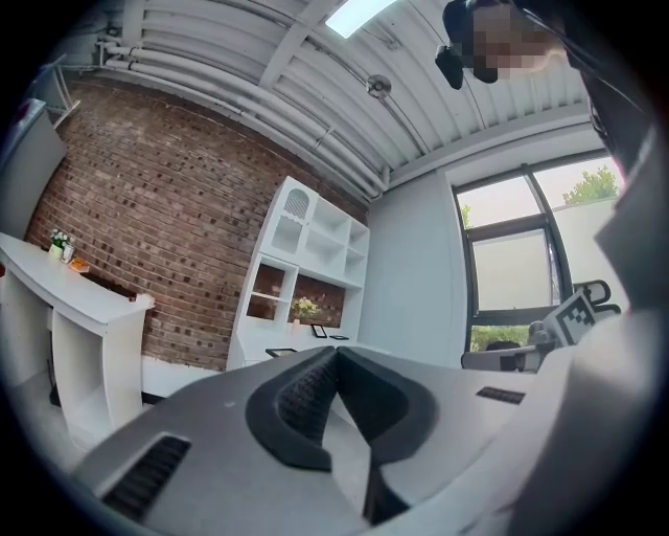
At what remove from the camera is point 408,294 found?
1401 millimetres

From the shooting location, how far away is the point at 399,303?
1.440 metres

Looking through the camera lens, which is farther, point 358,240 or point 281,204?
point 358,240

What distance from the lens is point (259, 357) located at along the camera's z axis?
538 mm

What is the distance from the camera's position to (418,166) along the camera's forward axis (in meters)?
1.582

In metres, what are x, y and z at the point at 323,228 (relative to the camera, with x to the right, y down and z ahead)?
(-0.098, -0.368, 1.524)

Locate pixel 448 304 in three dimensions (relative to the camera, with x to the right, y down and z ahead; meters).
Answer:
(0.933, 0.308, 1.094)

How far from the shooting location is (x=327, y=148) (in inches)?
56.84

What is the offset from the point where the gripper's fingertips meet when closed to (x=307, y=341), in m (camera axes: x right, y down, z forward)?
(-0.183, 0.463, 0.899)

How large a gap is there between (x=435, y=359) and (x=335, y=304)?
1.059 metres

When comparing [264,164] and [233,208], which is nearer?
[233,208]

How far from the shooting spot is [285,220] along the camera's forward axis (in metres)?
1.053

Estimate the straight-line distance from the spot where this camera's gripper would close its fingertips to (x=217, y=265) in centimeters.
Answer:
121.4

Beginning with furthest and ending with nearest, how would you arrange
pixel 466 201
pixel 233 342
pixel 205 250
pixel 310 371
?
pixel 466 201 > pixel 205 250 > pixel 233 342 > pixel 310 371

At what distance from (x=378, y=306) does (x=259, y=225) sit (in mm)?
1386

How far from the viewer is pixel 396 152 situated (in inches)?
64.30

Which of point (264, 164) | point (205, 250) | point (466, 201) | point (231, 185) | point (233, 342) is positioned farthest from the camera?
point (466, 201)

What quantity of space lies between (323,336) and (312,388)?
130.5 centimetres

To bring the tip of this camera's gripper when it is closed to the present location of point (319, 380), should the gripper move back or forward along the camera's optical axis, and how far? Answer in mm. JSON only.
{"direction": "back", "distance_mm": 38}

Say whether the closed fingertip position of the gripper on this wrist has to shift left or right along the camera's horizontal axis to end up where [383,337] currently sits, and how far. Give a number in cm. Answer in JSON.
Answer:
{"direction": "right", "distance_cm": 48.2}

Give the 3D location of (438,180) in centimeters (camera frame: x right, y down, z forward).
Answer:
(117.7, -96.1, 145.3)

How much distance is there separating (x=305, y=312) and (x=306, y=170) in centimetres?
149.7

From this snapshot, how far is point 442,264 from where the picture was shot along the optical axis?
1.232 metres

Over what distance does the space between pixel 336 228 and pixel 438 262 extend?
3.386 feet

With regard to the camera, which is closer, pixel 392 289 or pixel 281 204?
pixel 281 204

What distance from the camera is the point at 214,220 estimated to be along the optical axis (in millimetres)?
991

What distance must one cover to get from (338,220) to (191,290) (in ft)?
4.451
